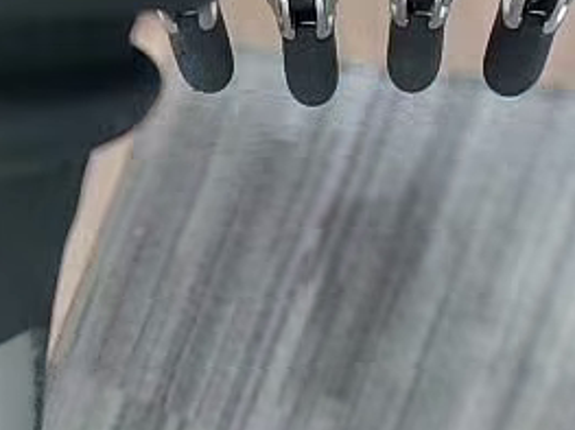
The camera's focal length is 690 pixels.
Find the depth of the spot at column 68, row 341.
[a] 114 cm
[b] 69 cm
[b] 69 cm
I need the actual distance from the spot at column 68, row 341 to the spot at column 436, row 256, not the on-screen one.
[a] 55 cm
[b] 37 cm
[b] 37 cm
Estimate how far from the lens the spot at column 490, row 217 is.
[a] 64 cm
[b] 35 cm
[a] 64 cm
